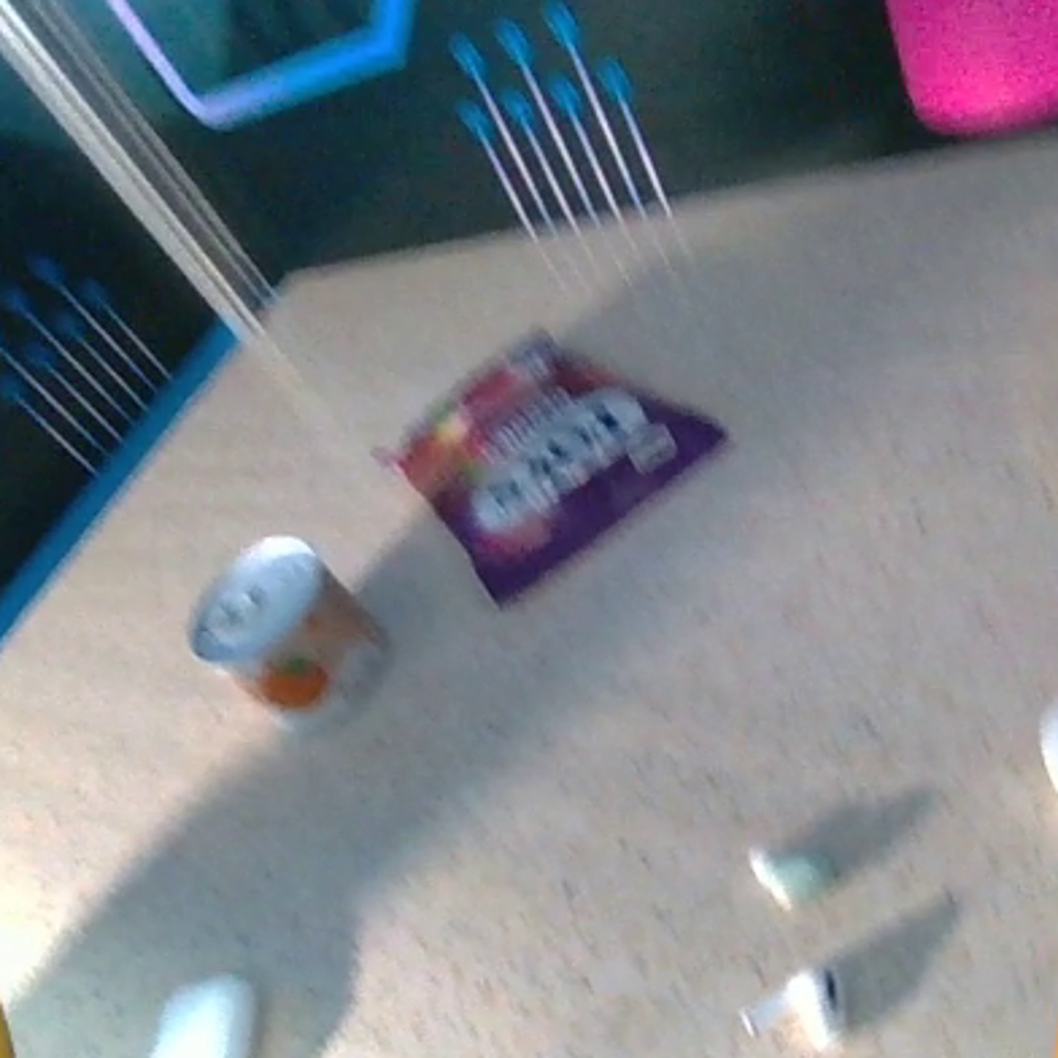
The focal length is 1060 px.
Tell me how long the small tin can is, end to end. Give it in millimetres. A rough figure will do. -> 91 mm
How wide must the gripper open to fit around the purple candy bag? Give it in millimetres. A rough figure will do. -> 116 mm
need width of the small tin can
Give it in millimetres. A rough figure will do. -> 64 mm
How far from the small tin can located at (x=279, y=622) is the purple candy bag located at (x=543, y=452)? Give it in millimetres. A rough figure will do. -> 150 mm
